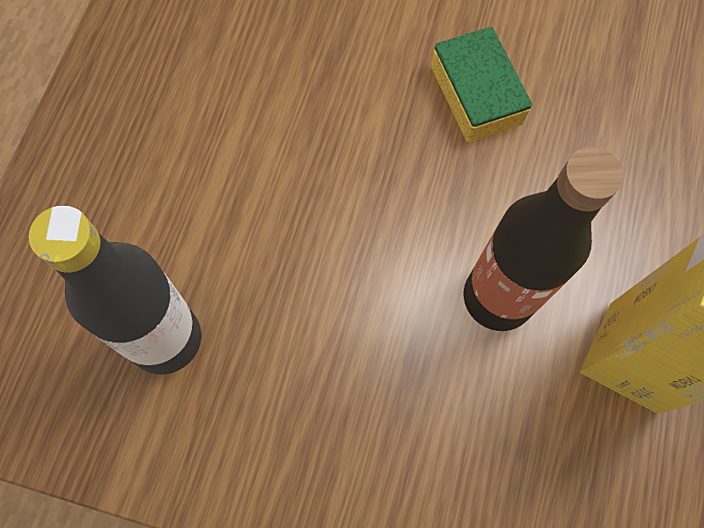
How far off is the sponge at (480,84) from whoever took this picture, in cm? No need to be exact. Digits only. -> 62
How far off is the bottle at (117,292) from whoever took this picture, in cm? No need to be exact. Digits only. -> 41
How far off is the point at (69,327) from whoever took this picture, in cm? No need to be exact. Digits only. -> 58
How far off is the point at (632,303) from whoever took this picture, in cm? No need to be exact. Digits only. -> 52
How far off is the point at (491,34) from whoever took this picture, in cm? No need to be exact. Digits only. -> 64
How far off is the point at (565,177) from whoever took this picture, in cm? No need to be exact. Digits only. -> 38
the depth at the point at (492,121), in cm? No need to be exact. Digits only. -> 61
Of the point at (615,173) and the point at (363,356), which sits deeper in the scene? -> point at (363,356)
